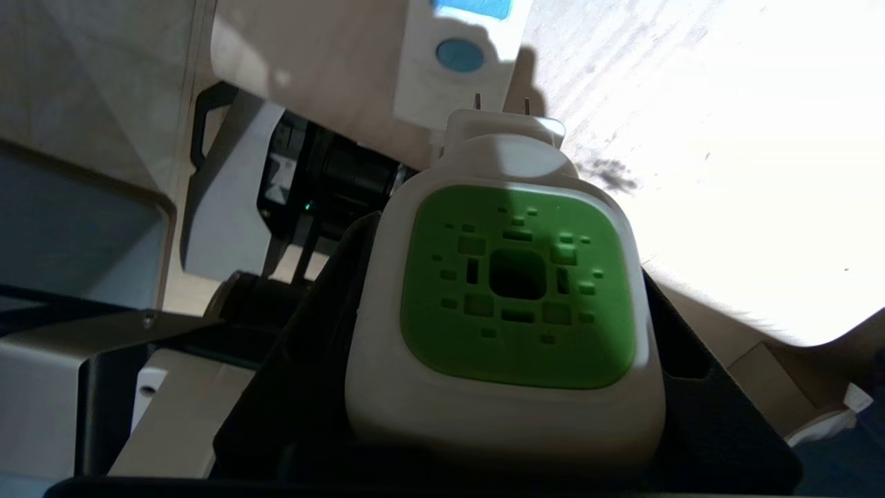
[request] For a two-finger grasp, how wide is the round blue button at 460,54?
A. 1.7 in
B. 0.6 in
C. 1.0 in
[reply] B. 0.6 in
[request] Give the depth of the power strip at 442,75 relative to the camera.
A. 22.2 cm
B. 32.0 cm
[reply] A. 22.2 cm
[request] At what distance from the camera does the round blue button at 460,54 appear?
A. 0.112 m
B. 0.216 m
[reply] B. 0.216 m
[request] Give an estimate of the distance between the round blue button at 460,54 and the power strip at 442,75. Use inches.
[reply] 0.5 in
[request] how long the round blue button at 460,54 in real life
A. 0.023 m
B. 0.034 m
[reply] A. 0.023 m
